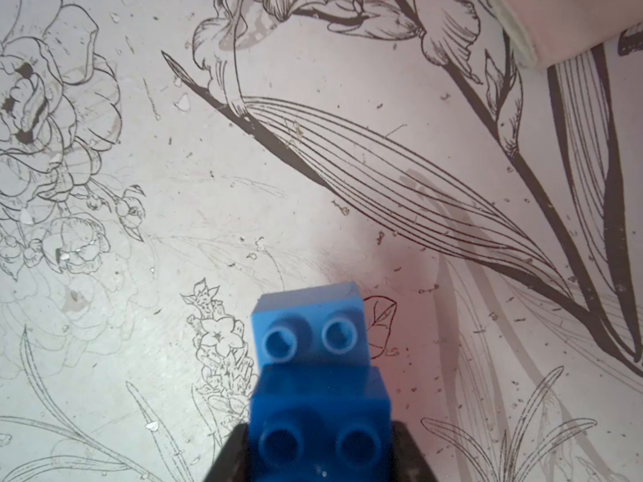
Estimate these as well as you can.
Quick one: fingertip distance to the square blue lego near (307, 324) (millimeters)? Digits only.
28

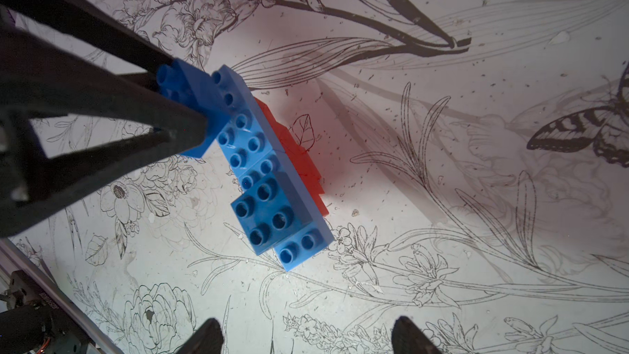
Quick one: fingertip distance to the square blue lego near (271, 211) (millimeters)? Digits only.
55

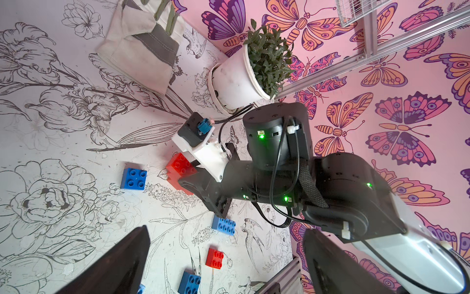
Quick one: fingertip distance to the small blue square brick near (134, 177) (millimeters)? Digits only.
237

